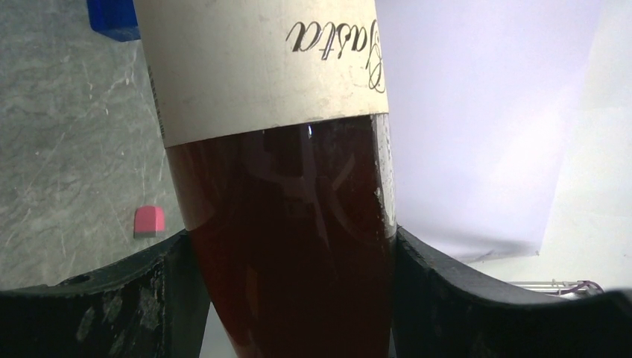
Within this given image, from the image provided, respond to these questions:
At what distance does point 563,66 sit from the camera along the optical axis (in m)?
0.699

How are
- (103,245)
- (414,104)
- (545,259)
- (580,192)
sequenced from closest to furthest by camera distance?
(103,245) → (414,104) → (580,192) → (545,259)

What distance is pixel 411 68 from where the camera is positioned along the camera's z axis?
0.691 meters

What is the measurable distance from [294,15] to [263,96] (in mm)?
19

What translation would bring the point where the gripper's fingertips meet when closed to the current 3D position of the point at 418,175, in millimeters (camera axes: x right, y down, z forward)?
(260, -31, 641)

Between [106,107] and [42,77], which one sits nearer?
[42,77]

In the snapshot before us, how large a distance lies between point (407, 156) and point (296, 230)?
2.393 feet

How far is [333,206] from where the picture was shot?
0.260 ft

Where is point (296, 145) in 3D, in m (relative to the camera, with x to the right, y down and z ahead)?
(-0.004, -0.008, 0.074)

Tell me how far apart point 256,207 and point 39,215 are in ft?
1.409

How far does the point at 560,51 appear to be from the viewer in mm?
687

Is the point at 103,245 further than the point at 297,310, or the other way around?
the point at 103,245

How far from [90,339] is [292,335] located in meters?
0.048

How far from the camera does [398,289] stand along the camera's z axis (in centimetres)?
10.8

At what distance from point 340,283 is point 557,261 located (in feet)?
3.537

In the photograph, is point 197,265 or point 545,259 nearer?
point 197,265

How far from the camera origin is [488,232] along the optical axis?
86.4cm

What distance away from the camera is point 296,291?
0.276 feet

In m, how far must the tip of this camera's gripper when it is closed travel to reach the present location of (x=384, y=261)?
0.059

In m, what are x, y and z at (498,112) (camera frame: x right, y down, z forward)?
(0.422, -0.157, 0.735)

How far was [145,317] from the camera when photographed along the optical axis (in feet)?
0.252

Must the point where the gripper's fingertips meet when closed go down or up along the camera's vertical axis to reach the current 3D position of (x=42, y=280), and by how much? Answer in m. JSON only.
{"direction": "down", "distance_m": 0.099}

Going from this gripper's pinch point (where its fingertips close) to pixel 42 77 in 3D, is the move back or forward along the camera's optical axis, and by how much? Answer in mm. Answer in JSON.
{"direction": "forward", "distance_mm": 238}

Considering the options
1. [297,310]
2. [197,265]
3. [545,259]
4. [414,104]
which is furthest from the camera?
[545,259]

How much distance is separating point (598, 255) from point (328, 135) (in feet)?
3.769

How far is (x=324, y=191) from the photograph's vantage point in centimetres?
7.8

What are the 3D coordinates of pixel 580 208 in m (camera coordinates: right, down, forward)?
(0.703, 0.073, 0.843)
